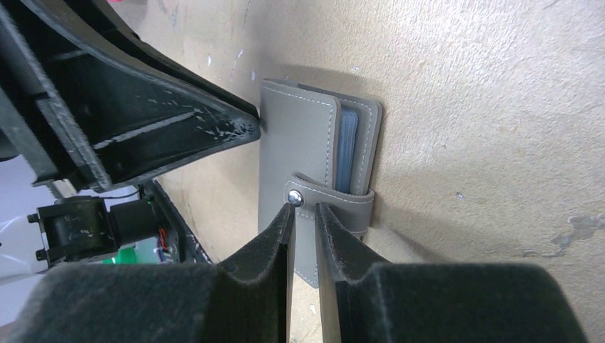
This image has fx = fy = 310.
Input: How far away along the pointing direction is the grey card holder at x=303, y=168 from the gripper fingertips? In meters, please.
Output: roughly 0.020 m
